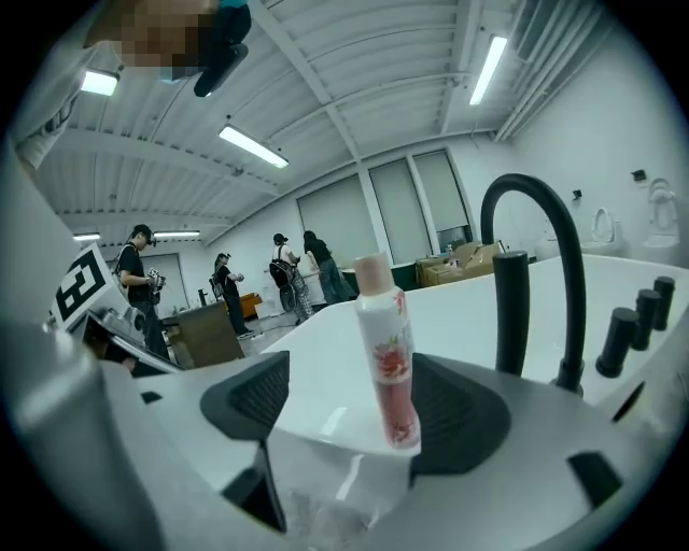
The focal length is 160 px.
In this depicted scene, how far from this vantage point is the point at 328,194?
3508mm

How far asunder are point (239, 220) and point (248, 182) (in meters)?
1.718

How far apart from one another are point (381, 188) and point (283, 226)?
2.452 meters

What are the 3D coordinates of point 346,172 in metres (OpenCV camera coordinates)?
(-0.002, -2.240, 3.228)

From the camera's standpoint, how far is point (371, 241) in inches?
135.04

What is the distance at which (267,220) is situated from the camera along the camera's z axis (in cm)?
387.7

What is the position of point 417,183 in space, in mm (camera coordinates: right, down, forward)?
(1410, -1818, 2843)

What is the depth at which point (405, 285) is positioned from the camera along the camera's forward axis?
269.0 cm

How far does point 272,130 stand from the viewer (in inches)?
72.11

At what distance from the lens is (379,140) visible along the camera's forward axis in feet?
8.661

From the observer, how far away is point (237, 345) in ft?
4.651

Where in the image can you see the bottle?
(389,359)

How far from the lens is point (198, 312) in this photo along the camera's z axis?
113.6 centimetres

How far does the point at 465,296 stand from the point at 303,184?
368.1cm

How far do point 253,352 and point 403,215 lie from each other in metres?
3.639

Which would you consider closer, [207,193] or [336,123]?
[336,123]

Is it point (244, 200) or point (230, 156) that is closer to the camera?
point (230, 156)

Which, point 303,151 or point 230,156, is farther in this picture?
point 303,151
